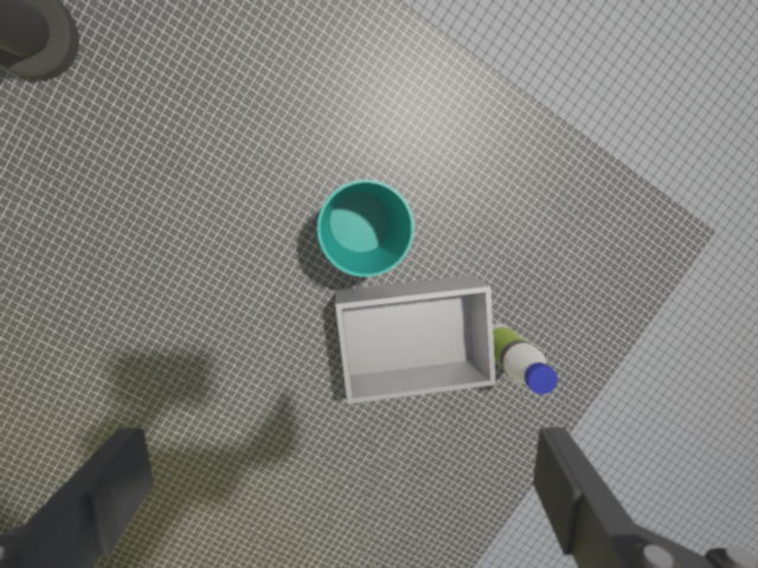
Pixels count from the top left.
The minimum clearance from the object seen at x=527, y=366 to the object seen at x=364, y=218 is 16.5 centimeters.
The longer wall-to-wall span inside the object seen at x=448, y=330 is 15.8 centimeters.
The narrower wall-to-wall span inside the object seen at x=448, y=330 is 10.4 centimeters.
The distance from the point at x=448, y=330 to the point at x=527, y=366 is 12.7 centimeters.
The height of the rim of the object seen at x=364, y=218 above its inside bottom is 11.4 centimeters.
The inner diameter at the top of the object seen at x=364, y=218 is 8.7 centimeters.
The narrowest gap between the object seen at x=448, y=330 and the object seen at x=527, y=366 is 0.8 centimeters.
